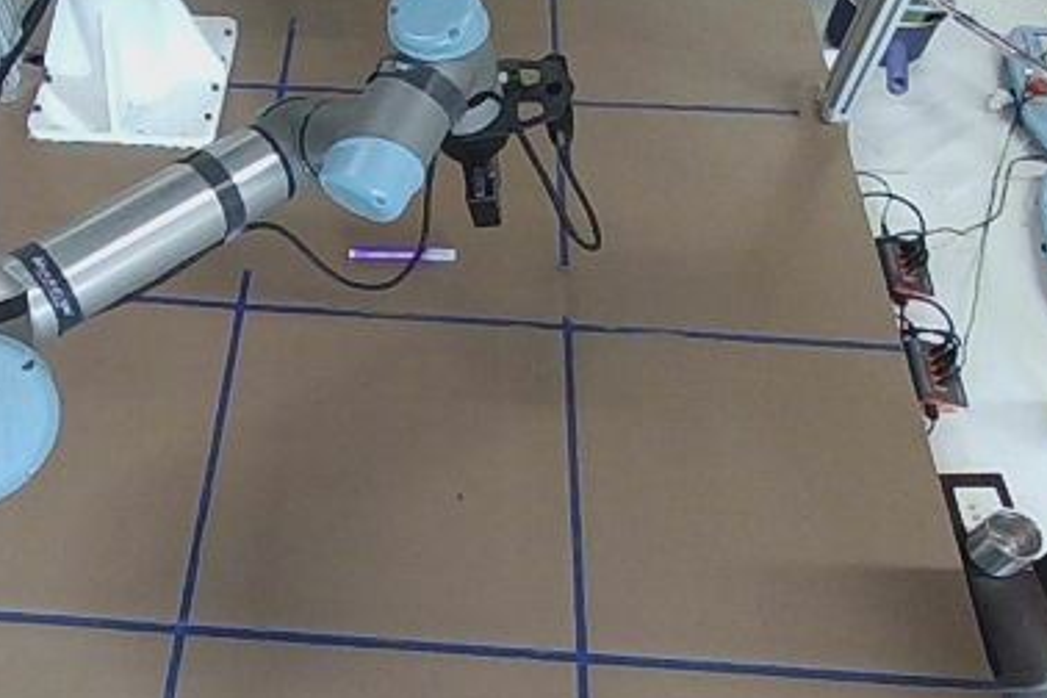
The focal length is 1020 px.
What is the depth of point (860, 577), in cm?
105.6
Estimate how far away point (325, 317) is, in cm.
124.6
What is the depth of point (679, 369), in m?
1.202
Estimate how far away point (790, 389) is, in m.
1.188
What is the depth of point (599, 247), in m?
1.305
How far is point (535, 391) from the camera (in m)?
1.186
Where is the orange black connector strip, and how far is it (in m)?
(937, 361), 1.280 m
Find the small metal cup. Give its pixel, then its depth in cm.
(1004, 544), 108.6 cm
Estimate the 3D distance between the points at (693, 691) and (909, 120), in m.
1.049
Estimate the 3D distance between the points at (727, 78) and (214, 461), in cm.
94.2
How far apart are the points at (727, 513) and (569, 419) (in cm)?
19.6
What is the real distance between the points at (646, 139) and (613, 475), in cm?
53.6
